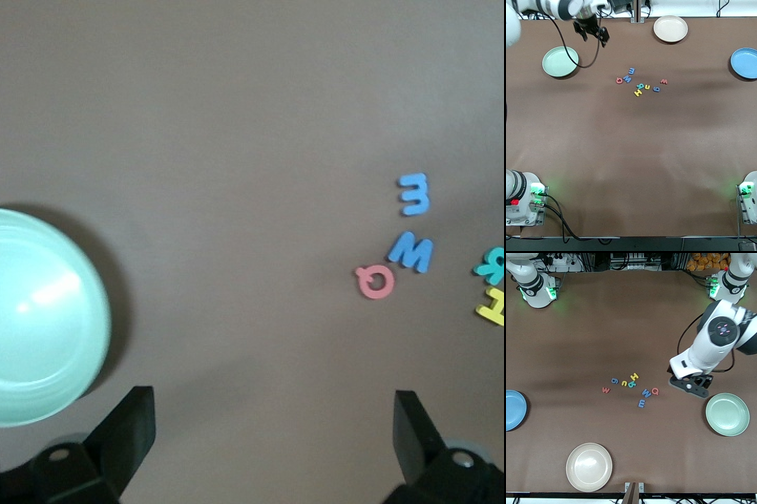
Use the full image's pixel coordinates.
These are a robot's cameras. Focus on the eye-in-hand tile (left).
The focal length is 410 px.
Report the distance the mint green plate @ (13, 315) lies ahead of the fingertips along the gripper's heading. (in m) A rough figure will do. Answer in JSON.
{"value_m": 0.21}

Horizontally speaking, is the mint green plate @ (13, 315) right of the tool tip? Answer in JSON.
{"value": false}

